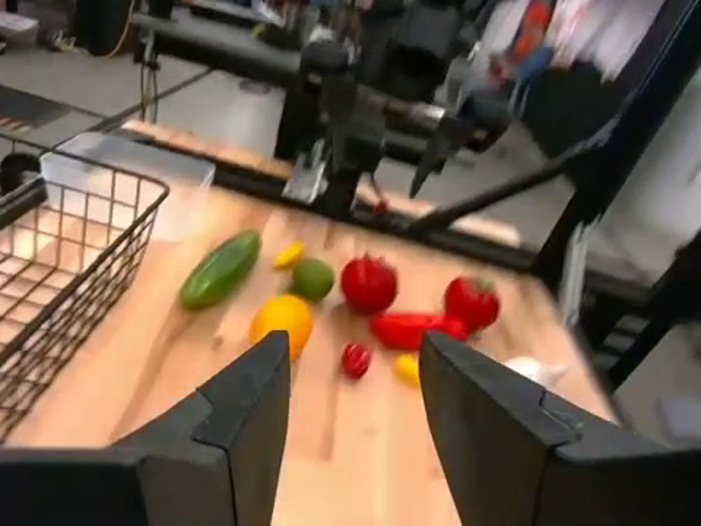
> Compute the depth of the surface at (105, 351) in camera coordinates. Answer in meters.
0.41 m
> Could you estimate how far the surface at (466, 465) is from the camera? Answer in meters.
0.08 m
> Estimate depth: the surface at (15, 127). Answer in meters.
2.49 m
